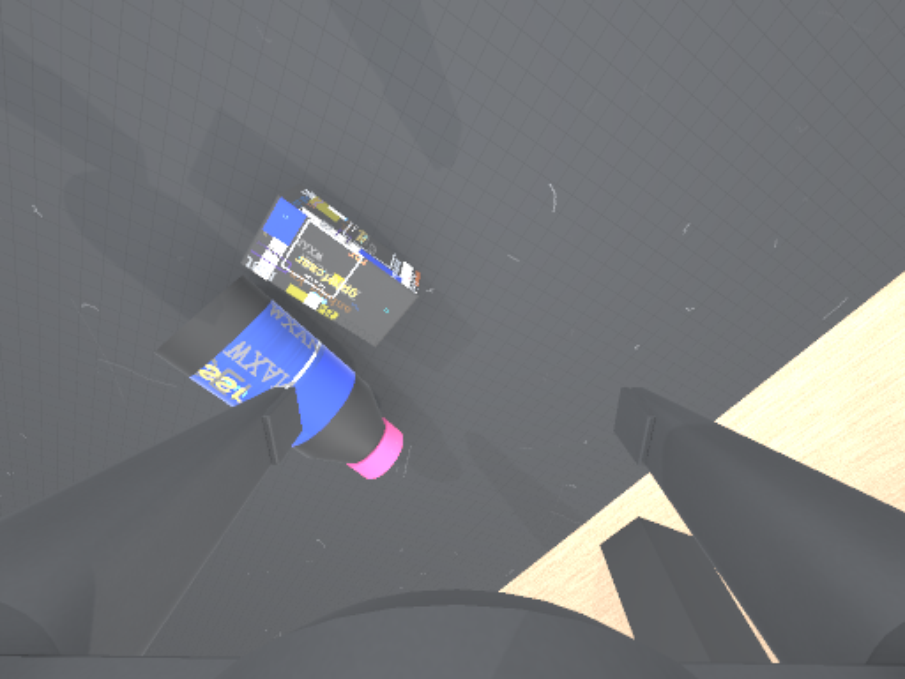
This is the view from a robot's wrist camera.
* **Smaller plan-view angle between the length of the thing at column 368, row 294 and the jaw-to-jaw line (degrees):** 40
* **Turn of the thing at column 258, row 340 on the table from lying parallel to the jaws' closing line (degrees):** 54
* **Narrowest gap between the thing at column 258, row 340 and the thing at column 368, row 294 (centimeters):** 0.9
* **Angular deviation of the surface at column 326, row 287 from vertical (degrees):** 90
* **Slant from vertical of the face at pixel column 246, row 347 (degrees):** 48
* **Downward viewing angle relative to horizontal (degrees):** 58
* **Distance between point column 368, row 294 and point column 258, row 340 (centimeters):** 4.7
